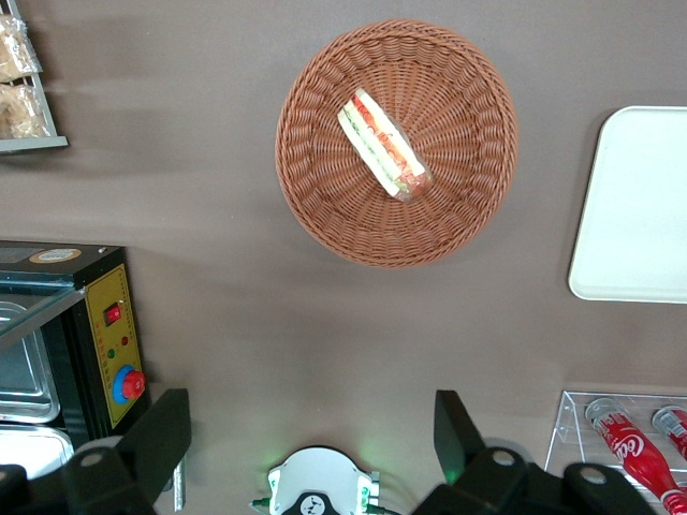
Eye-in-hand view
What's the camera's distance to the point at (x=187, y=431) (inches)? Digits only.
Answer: 5.9
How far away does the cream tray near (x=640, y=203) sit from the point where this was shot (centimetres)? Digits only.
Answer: 55.7
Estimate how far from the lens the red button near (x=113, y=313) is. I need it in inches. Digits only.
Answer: 23.7
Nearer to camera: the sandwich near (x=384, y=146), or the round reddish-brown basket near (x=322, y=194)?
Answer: sandwich
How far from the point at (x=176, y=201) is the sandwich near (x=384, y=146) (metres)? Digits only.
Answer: 0.323
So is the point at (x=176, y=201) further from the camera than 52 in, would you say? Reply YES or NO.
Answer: NO
